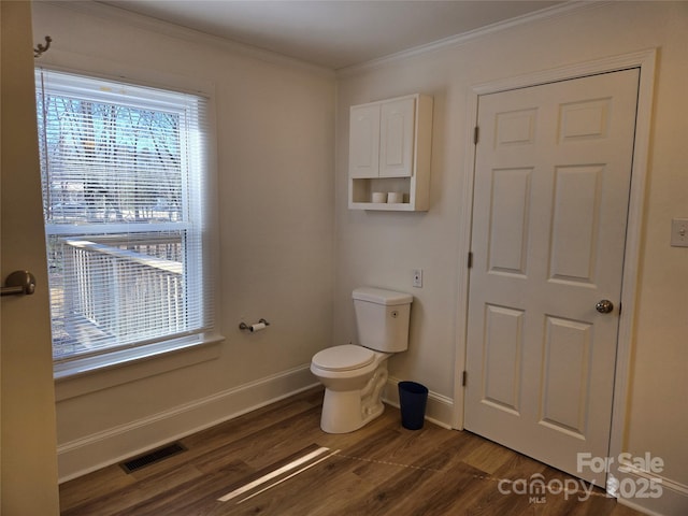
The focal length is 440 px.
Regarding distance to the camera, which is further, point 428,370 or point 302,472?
point 428,370

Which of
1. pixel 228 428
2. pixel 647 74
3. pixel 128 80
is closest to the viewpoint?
pixel 647 74

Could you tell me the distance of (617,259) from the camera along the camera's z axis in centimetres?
209

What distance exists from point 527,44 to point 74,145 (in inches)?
92.5

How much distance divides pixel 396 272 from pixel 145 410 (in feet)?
5.79

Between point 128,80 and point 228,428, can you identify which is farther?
point 228,428

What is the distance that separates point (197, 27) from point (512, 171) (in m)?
1.94

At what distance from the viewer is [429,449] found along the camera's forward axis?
8.45 feet

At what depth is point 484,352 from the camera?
8.70 ft

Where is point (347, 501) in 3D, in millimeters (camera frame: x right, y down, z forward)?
(18, 1163, 2123)

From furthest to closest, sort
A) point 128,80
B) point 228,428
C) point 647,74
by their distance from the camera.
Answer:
point 228,428, point 128,80, point 647,74

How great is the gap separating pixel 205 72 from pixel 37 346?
1.89m

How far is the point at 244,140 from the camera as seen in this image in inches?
112

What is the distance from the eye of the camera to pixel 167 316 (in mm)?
2580

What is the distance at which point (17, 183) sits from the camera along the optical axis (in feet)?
4.05

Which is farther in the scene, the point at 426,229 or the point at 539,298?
the point at 426,229

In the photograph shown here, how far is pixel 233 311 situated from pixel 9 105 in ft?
6.15

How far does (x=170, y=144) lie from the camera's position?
8.21ft

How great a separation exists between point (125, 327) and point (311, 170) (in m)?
1.63

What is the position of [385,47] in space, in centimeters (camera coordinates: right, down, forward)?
(26, -133, 281)

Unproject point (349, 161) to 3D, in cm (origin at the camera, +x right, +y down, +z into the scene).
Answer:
(4, -67, 310)

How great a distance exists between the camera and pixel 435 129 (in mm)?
2770

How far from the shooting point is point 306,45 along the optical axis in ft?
9.14
